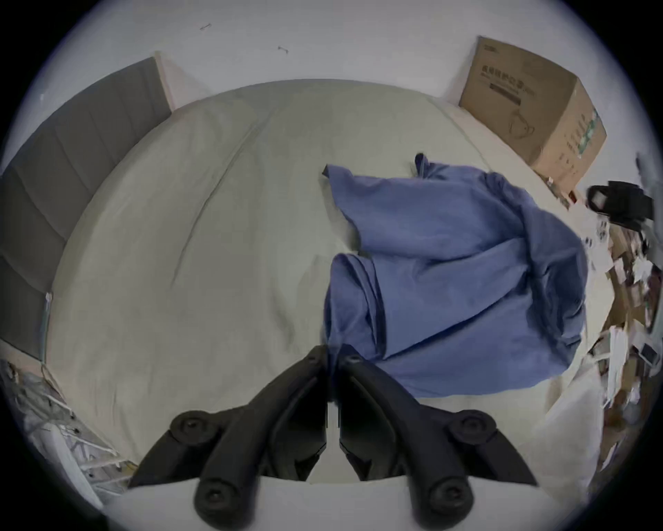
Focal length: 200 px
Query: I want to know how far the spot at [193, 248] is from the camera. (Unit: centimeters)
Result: 16.8 cm.
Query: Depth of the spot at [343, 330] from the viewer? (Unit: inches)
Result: 5.5 in.
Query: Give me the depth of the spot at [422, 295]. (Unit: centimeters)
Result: 15.7 cm.
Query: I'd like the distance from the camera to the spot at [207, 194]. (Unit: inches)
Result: 8.1 in.
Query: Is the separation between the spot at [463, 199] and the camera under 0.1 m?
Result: No.
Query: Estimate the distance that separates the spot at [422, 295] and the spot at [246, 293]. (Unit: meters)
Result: 0.149 m.
